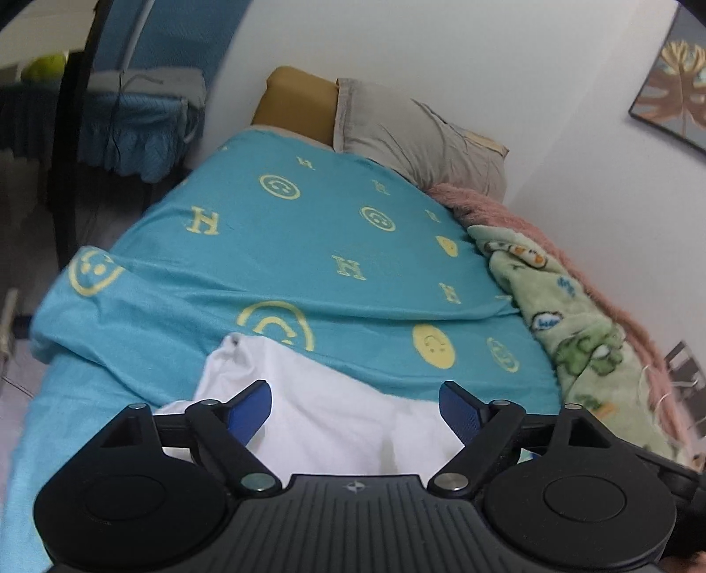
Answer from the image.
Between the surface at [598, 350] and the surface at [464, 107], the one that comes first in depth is the surface at [598, 350].
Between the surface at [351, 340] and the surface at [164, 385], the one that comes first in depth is the surface at [164, 385].
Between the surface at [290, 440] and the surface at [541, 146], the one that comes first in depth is the surface at [290, 440].
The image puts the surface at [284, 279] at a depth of 36.0 cm.
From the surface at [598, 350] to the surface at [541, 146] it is 104.2 cm.
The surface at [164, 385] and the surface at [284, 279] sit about 18.6 cm from each other.
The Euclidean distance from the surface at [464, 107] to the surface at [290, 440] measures 124.5 cm.
